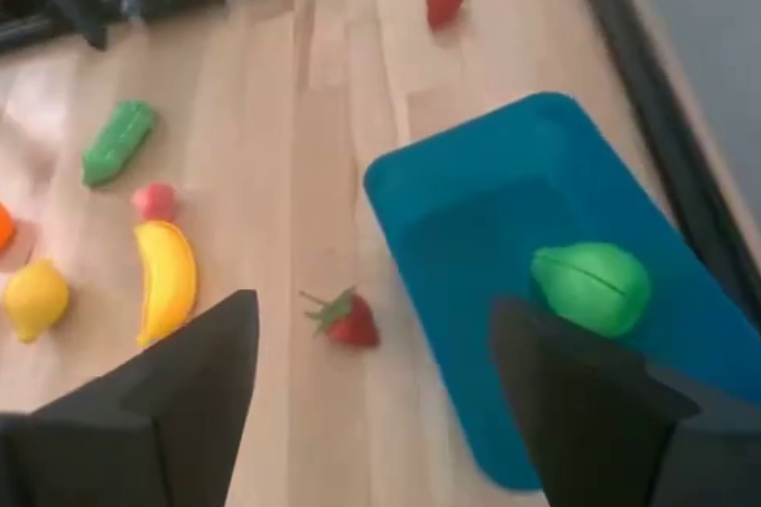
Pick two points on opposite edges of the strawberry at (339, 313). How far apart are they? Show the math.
Real span ≈ 3.1 cm
Edge pixels: (338, 295), (342, 342)
Span in the image = √((342 − 338)² + (342 − 295)²) = 47 px
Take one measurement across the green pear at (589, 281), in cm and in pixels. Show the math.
Real span ≈ 6.1 cm
Edge pixels: (534, 254), (642, 308)
Span in the image = √((642 − 534)² + (308 − 254)²) = 121 px
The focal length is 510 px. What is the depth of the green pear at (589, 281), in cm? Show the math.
Depth = focal length × real span / span in the image = 510 × 6.1 / 121 = 25.7 cm
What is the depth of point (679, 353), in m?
0.252
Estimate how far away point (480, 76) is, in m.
0.383
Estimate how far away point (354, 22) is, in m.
0.448
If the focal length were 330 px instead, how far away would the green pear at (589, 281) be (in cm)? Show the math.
Depth = focal length × real span / span in the image = 330 × 6.1 / 121 = 16.6 cm
